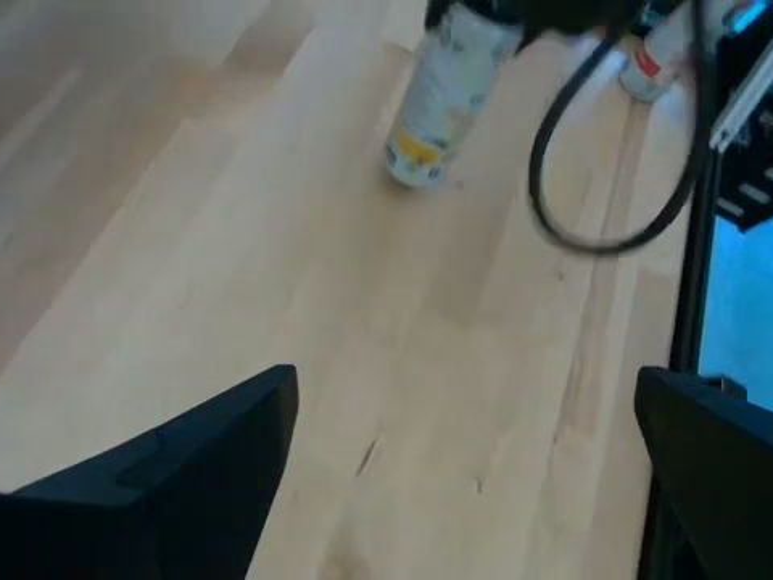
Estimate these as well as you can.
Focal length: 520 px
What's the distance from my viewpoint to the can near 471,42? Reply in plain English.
Its depth is about 32.6 centimeters.
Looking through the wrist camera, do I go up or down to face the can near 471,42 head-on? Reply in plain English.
Move the hand up.
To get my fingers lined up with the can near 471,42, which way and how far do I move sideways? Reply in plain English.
Should be 2.3 centimeters to the right.
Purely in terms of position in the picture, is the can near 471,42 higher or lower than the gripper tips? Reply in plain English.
In the picture, the can near 471,42 appears higher than the gripper tips.
